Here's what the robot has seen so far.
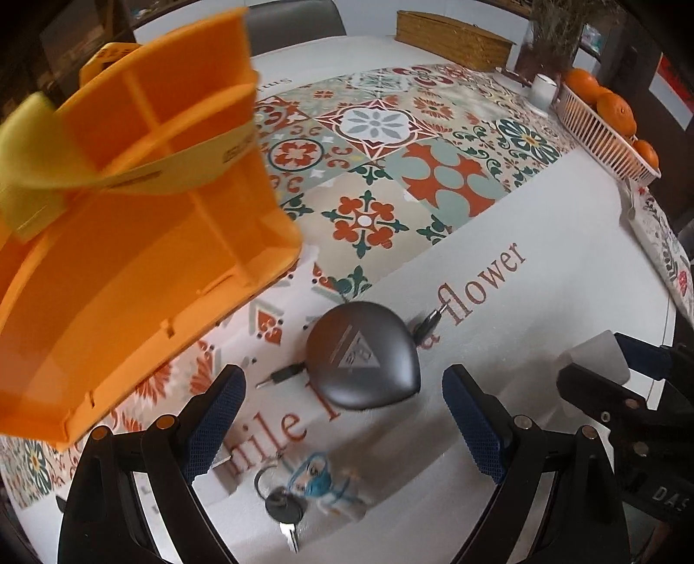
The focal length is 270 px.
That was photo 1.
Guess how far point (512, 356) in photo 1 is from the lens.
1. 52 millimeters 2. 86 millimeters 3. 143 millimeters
3. 143 millimeters

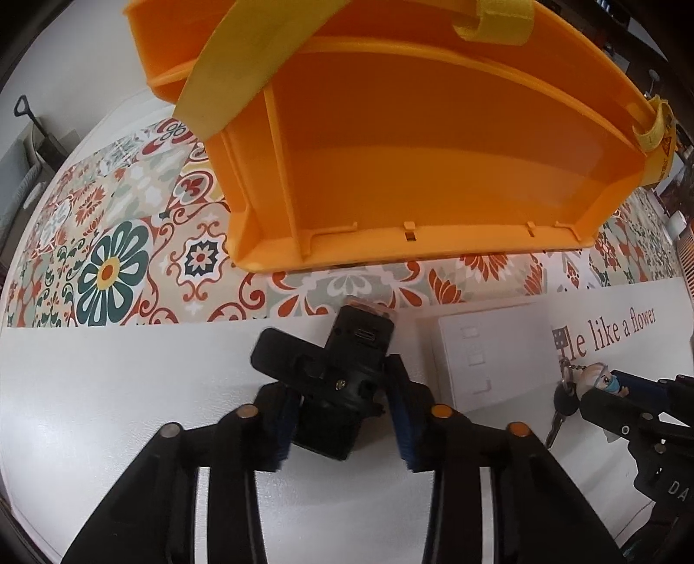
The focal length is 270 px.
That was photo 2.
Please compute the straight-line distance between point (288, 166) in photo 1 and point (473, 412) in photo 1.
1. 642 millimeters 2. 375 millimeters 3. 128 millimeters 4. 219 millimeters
4. 219 millimeters

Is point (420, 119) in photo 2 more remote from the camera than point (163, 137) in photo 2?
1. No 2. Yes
1. No

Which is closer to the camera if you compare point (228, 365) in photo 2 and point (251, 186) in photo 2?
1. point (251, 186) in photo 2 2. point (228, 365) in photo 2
1. point (251, 186) in photo 2

